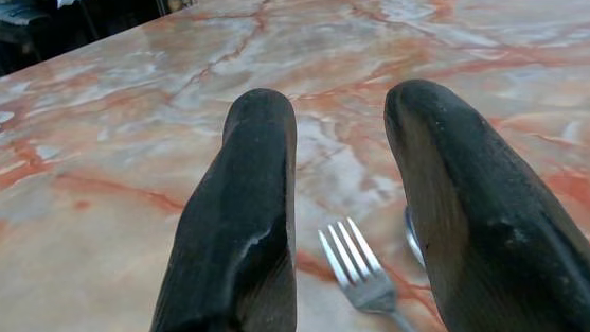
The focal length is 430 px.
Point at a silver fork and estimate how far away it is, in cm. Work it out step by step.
Pixel: (361, 269)
Opposite edges: (351, 303), (389, 279)
Size in pixels = √((389 - 351)² + (303 - 279)²) = 45 px
Actual size ≈ 2.3 cm
Depth = focal length · actual size / size in pixels = 430 · 2.3 / 45 = 22.0 cm
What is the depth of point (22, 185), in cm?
34.6
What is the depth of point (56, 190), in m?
0.330
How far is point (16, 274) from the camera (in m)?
0.255
